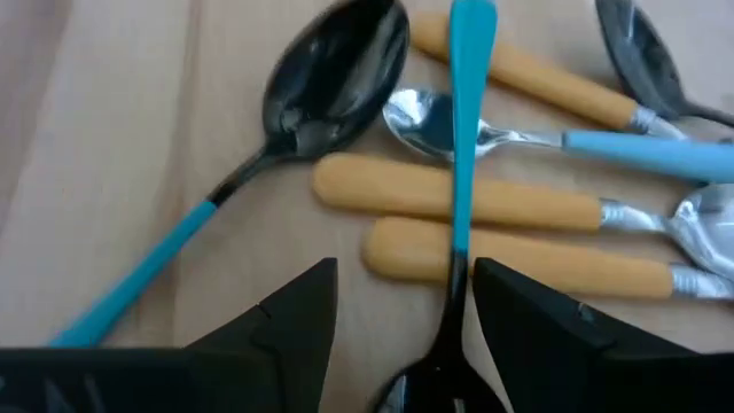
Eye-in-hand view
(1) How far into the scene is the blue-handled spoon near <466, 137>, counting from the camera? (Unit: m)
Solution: 0.122 m
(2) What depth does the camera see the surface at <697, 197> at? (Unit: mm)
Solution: 134 mm
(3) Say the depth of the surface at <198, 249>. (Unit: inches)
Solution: 4.3 in
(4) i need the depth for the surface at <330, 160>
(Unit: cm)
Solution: 12.1 cm
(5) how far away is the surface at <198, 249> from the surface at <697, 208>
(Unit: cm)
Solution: 16.9 cm
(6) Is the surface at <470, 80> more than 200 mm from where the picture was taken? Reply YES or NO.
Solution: NO
